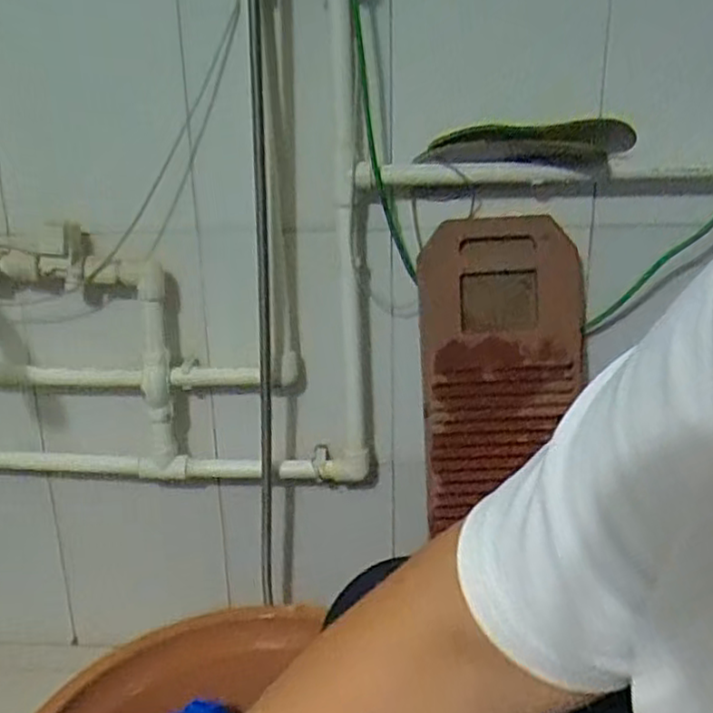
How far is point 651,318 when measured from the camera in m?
0.930

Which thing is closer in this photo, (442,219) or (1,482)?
(442,219)

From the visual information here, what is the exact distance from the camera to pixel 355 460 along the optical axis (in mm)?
1005

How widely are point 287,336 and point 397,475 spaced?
10.42 inches

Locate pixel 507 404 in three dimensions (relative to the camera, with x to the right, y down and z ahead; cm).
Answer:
(19.1, 6.0, 91.7)

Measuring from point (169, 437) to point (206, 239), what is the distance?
0.274 meters

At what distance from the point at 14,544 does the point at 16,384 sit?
0.310 m

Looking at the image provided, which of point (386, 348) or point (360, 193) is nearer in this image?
point (360, 193)

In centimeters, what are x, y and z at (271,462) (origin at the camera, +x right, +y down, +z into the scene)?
(-12.0, 15.0, 102.9)

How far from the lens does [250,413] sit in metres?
1.025

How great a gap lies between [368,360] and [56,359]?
16.83 inches

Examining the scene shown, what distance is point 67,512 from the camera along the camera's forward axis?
1.158m

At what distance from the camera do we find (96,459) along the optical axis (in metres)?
1.007

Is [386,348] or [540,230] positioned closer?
[540,230]

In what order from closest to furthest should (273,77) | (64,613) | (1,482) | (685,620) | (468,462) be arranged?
(685,620) < (273,77) < (468,462) < (1,482) < (64,613)

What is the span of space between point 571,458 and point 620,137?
0.643 meters

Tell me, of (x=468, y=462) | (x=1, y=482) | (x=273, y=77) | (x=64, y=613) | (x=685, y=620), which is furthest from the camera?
(x=64, y=613)

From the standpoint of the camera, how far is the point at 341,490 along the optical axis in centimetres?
101.3

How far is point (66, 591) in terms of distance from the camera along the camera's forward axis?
3.968 ft

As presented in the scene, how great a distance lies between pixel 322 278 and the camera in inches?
37.07

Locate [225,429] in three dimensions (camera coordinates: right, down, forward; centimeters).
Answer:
(-18.4, 10.3, 102.0)

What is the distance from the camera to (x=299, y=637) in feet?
3.143

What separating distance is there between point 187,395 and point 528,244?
487 mm
